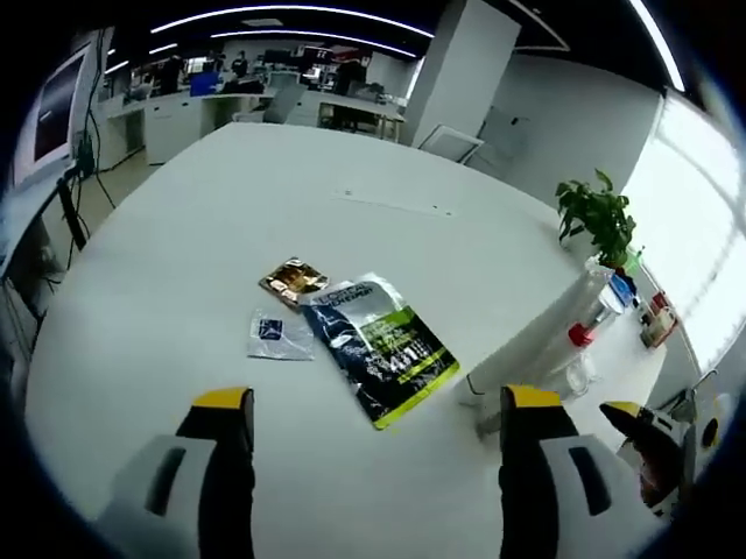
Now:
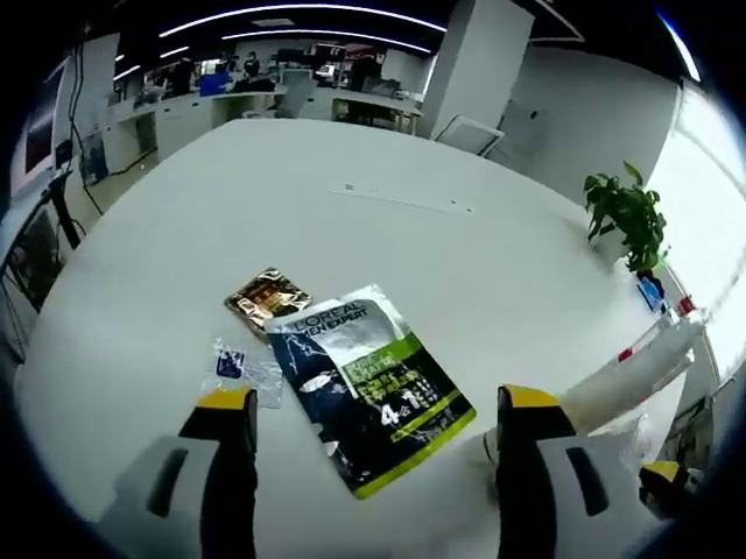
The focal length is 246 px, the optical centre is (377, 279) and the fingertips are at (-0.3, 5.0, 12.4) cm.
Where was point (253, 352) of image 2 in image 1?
[289, 319]
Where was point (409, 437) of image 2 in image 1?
[412, 380]
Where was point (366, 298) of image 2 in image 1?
[371, 281]
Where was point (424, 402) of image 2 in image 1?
[420, 355]
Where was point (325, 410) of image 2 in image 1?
[349, 359]
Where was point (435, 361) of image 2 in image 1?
[426, 326]
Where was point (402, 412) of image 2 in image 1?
[405, 362]
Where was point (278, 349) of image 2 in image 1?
[309, 317]
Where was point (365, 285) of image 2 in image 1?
[369, 271]
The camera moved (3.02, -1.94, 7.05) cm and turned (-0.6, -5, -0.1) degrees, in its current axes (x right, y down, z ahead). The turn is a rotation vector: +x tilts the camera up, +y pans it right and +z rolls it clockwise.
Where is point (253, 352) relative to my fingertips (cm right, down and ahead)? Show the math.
In image 1: (289, 319)
Lens distortion: too large to triangulate
Estimated depth ≈ 17.4 cm
Right of the camera ≈ -10.0 cm
Down from the camera ≈ 5.9 cm
Offset = (right, down, depth) − fingertips = (-10.0, 5.9, 17.4) − (-0.3, 5.0, 12.4) = (-9.7, 0.9, 5.0) cm
Between the fingers? no
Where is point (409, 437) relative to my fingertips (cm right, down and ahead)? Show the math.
In image 1: (412, 380)
Lens distortion: too large to triangulate
Estimated depth ≈ 15.2 cm
Right of the camera ≈ 2.4 cm
Down from the camera ≈ 11.6 cm
Offset = (right, down, depth) − fingertips = (2.4, 11.6, 15.2) − (-0.3, 5.0, 12.4) = (2.7, 6.6, 2.8) cm
Between the fingers? no
